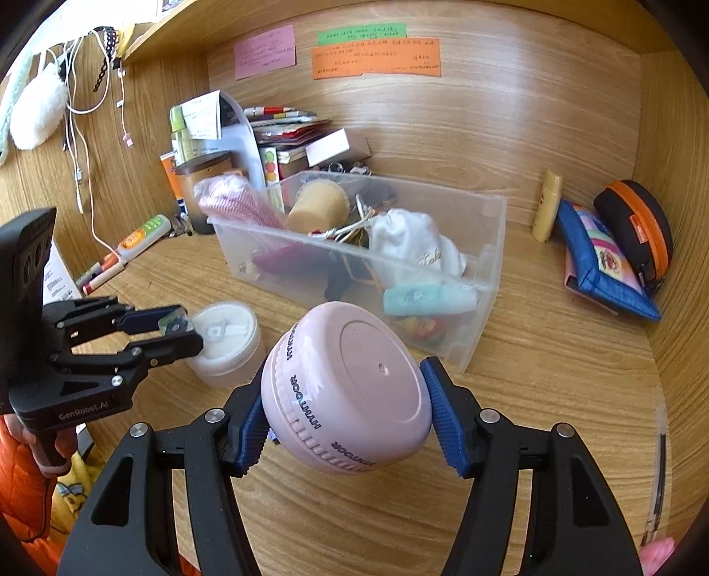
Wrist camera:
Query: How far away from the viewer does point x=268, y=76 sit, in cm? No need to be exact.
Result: 37
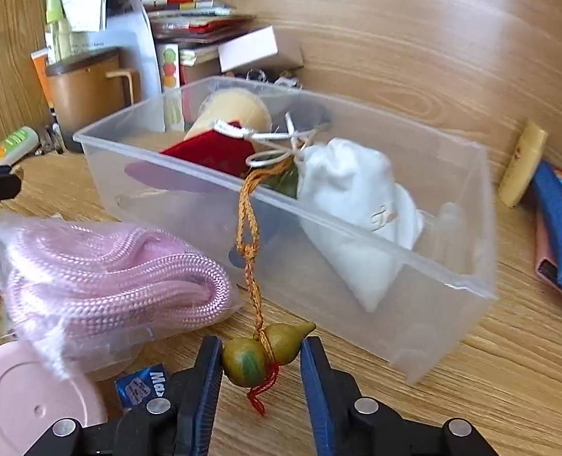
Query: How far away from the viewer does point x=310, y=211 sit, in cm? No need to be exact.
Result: 12
